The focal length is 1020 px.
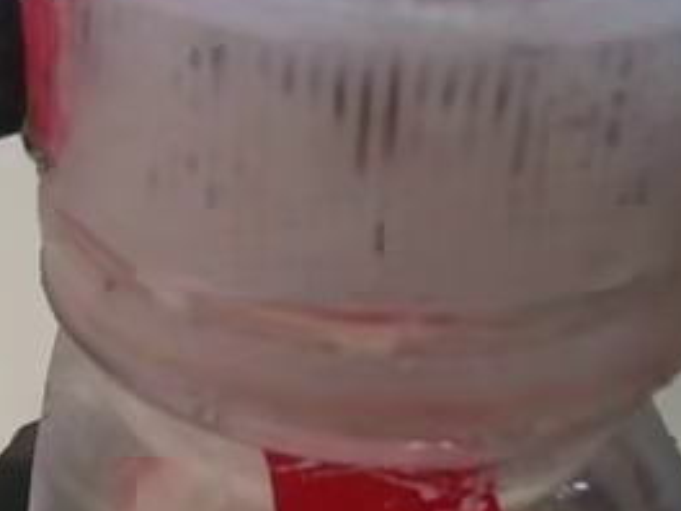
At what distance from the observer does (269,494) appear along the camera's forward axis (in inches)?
2.17

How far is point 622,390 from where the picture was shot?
0.060 meters

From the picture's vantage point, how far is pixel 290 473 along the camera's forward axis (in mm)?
55

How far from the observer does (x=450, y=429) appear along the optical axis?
2.19 inches

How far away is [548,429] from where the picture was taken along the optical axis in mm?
59
